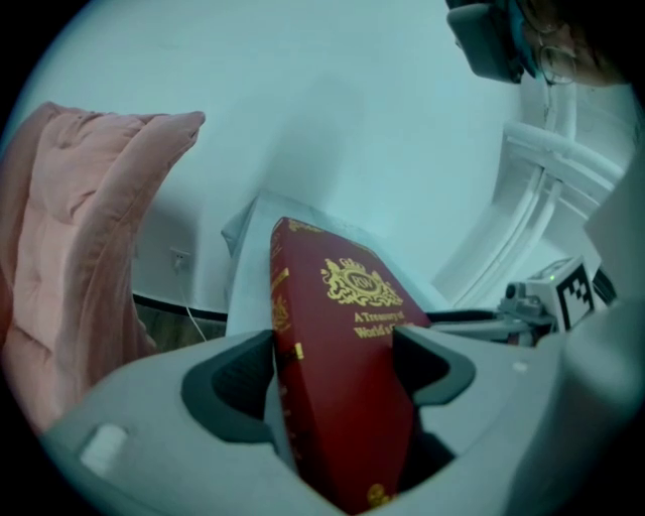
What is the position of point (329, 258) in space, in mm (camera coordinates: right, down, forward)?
(1, 2, 138)

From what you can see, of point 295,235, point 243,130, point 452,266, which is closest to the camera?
point 295,235

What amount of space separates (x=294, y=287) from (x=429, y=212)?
36.31 inches

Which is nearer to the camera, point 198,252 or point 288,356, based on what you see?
point 288,356

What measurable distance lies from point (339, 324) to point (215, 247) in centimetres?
56.7

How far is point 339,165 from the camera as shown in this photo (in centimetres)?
46.7

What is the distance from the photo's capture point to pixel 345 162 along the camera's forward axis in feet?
1.533

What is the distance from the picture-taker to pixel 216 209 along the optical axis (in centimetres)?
40.9

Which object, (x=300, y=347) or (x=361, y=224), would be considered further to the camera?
(x=361, y=224)

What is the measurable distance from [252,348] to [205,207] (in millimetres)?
516

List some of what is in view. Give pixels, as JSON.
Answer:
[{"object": "pink quilt", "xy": [71, 272]}, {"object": "pale cushion", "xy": [250, 252]}, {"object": "dark red hardcover book", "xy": [347, 403]}]

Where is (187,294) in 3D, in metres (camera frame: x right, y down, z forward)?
(-0.629, 0.176, 0.529)

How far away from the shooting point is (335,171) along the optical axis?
47.6 centimetres

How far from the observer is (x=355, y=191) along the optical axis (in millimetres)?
546

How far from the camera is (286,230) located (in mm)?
143

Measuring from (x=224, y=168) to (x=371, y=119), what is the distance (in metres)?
0.492

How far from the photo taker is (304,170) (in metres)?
0.444

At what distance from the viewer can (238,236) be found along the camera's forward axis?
0.486 meters
